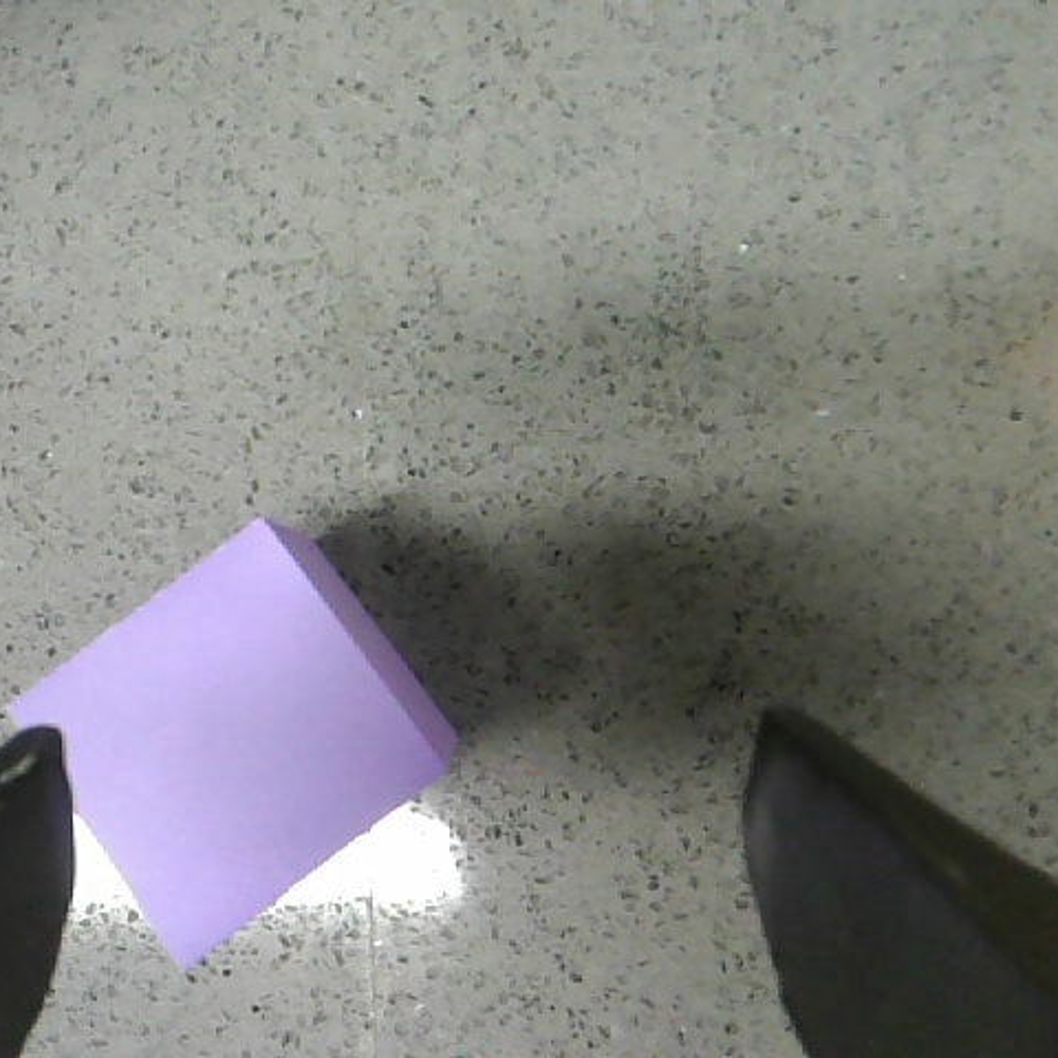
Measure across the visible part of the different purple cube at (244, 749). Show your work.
Actual size: about 5.8 cm
Edge pixels: (138, 609), (328, 860)
Size in pixels = sqrt((328 - 138)^2 + (860 - 609)^2) = 315 px
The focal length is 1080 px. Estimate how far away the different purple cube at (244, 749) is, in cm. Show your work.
Depth = focal length * actual size / size in pixels = 1080 * 5.8 / 315 = 19.9 cm
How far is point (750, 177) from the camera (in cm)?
26.6
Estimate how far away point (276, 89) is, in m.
0.28
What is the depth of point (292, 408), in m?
0.27
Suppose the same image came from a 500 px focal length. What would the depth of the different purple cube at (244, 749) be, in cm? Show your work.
Depth = focal length * actual size / size in pixels = 500 * 5.8 / 315 = 9.2 cm
